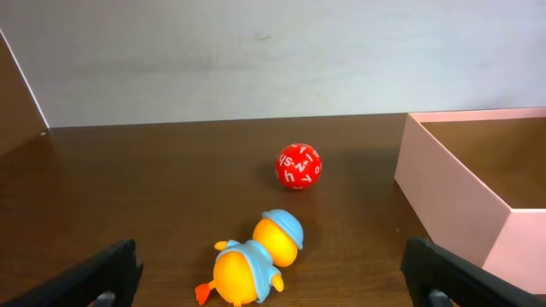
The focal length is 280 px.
**Question:** Imagine walking toward the camera from a point far beyond both objects along its line of sight. Which would you reach second, the red ball or the duck?
**Answer:** the duck

**Question:** Were both items moved onto the same ray from the camera without changing their distances, which would be the occluded one, the red ball or the duck?
**Answer:** the red ball

**Question:** A scanner reads this picture one horizontal line at a time, beginning with the top line. Which of the duck or the blue hat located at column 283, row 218 does it reach first?
**Answer:** the blue hat

**Question:** If a loop walks image rows from top to bottom, which of the blue hat or the red ball does it hit first?
**Answer:** the red ball

